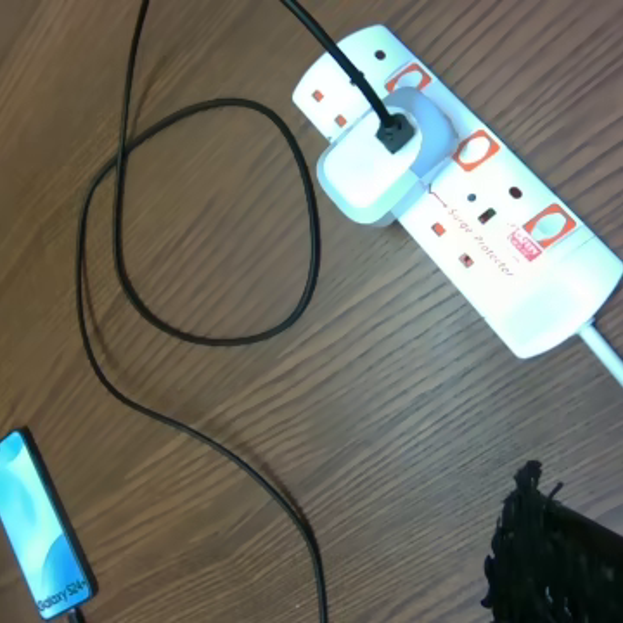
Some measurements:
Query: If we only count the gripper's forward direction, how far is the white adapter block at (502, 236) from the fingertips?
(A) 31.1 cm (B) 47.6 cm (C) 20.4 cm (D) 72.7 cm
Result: (C)
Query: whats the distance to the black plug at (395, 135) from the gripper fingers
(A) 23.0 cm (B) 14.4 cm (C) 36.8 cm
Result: (A)
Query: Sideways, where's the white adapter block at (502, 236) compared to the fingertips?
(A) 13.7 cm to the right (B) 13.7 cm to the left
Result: (A)
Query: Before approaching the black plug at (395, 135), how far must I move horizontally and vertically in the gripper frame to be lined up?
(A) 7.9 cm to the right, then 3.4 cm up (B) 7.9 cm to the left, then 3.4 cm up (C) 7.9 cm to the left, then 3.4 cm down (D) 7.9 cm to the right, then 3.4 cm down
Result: (A)
